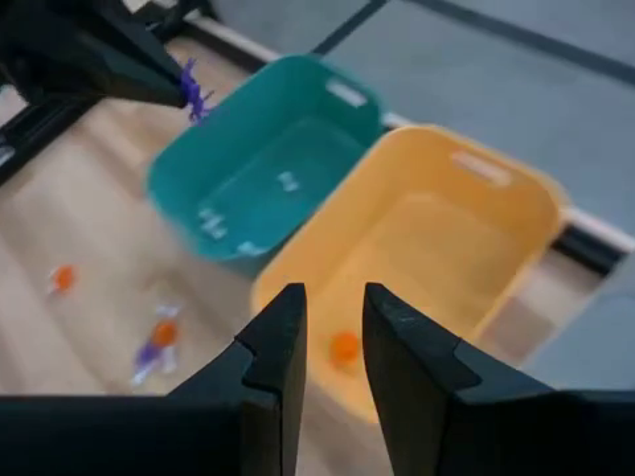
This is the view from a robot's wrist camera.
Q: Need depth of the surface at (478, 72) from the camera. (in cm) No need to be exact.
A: Close to 156 centimeters.
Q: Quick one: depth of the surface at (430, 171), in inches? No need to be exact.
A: Its depth is about 14 inches.
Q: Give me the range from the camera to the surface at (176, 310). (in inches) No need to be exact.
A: Around 16 inches.
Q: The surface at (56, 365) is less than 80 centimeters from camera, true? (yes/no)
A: Yes.
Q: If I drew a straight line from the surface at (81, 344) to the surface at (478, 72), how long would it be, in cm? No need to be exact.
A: roughly 157 centimeters
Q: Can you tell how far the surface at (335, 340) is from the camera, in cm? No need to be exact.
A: I'd say 35 centimeters.
